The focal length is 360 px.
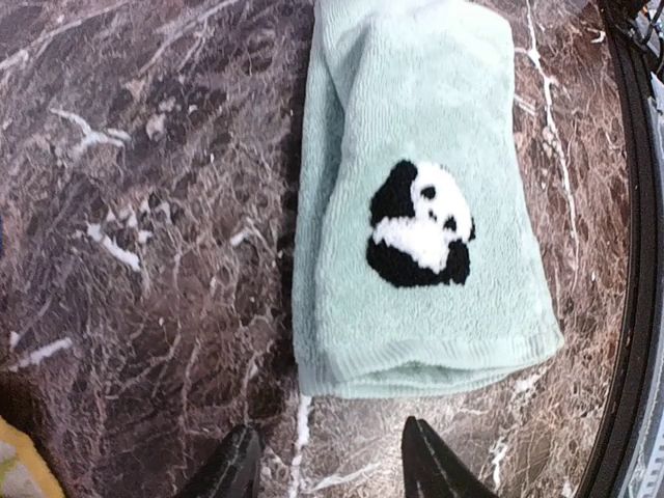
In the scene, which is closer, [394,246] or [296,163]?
[394,246]

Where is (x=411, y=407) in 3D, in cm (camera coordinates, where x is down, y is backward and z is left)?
(7.7, -16.0, -4.3)

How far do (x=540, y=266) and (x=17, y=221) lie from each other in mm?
298

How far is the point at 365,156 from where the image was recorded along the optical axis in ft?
0.496

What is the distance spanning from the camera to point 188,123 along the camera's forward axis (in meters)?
0.178

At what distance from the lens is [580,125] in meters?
0.221

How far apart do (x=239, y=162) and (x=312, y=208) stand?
5.0 centimetres

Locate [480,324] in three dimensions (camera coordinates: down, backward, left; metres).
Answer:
(0.034, -0.149, -0.072)

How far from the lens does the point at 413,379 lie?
0.450 feet

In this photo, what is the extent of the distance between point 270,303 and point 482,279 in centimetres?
10.1

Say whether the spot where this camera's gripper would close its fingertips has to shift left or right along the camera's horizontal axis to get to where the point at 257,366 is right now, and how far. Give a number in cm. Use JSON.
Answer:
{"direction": "left", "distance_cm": 3.2}

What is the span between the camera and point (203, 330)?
0.156 metres

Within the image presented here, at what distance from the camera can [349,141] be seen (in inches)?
6.03

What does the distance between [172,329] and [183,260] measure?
3.3 cm

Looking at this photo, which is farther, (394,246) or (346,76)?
(346,76)

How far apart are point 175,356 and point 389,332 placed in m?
0.098

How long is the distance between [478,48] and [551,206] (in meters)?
0.110

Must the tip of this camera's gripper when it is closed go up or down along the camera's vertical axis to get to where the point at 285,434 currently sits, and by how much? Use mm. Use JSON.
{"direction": "down", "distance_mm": 32}

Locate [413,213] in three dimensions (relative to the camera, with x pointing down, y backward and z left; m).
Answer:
(-0.016, -0.149, -0.039)

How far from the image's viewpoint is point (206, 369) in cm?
15.2

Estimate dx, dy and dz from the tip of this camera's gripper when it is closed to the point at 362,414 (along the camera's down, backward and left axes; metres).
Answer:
(0.024, -0.064, -0.016)

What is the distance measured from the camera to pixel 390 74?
0.157m

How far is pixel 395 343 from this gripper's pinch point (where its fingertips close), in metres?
0.055

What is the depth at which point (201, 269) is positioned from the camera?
0.162 metres

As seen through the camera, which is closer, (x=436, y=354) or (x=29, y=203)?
(x=436, y=354)
